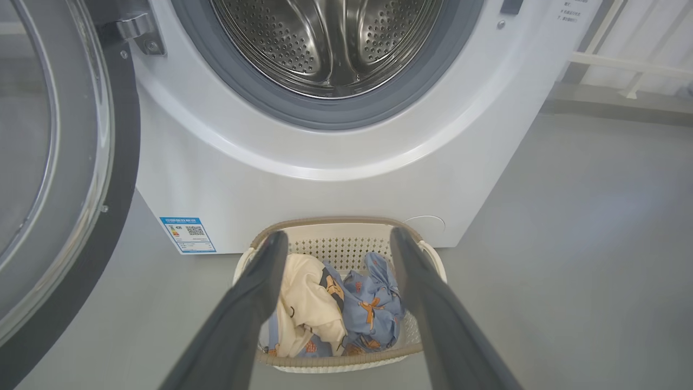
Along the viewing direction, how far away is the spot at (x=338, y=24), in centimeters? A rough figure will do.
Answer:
32 cm
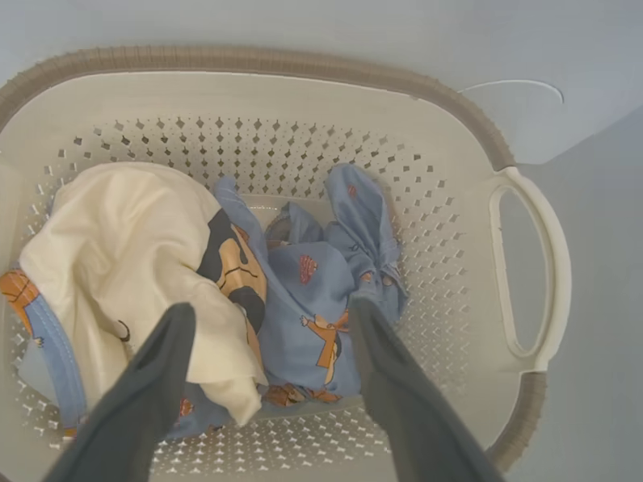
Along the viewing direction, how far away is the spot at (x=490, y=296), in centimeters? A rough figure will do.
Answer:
24 cm
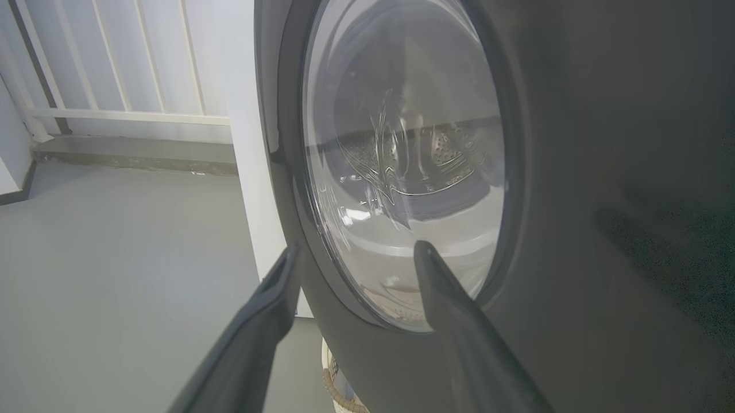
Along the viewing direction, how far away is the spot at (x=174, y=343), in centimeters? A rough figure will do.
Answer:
56 cm
